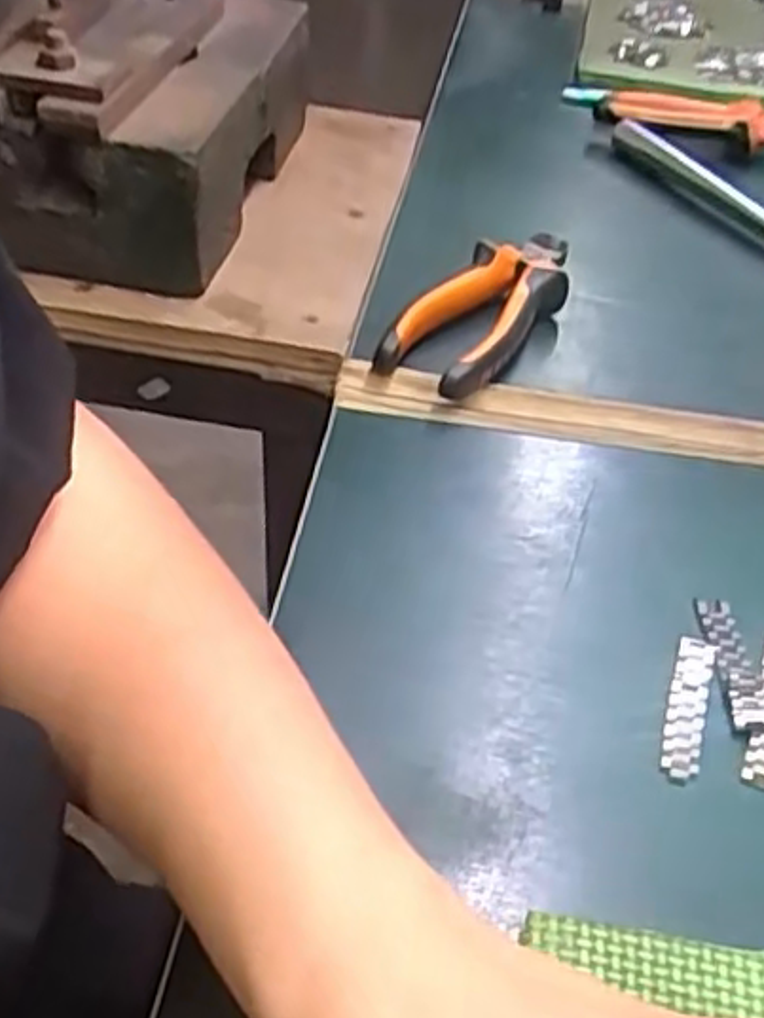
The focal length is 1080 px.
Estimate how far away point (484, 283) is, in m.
0.52
